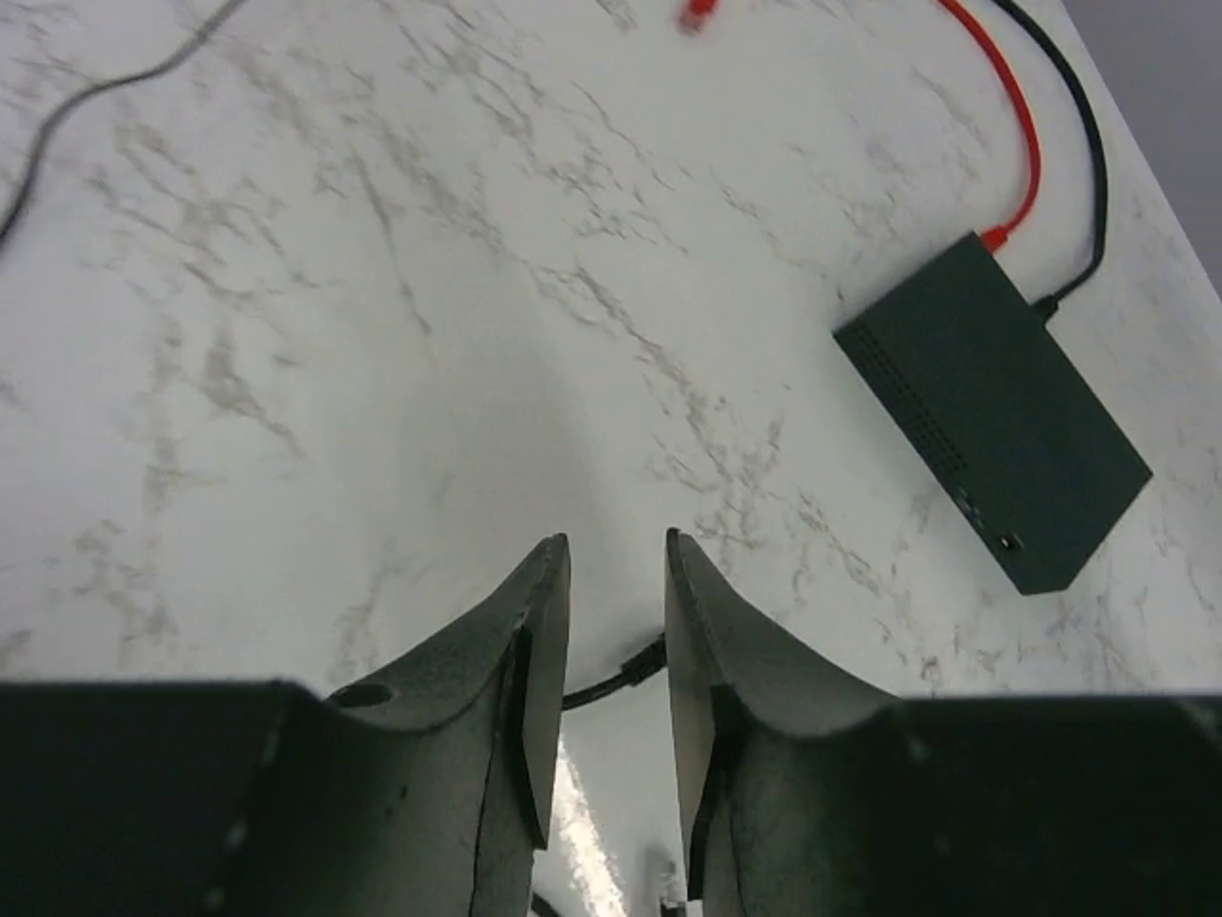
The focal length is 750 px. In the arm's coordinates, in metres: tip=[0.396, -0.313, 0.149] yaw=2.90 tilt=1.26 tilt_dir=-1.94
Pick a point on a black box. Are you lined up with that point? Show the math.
Black box: pixel (1012, 430)
Spot straight below the gripper: (485, 635)
Gap right in the picture ≈ 0.240 m
Gap up in the picture ≈ 0.100 m
Picture right, in the arm's axes = (cos(yaw), sin(yaw)) = (cos(2.90), sin(2.90)) = (-0.971, 0.239)
Picture up, in the arm's axes = (-sin(yaw), cos(yaw)) = (-0.239, -0.971)
Move = gap right · picture right + gap up · picture up = 0.240 · (-0.971, 0.239) + 0.100 · (-0.239, -0.971) = (-0.257, -0.040) m
New position = tip + move = (0.396, -0.313) + (-0.257, -0.040) = (0.139, -0.353) m
Distance to move = √((-0.257)² + (-0.040)²) = 0.260 m
Lined up (within 0.02 m)? 0.260 ≥ 0.02, so no
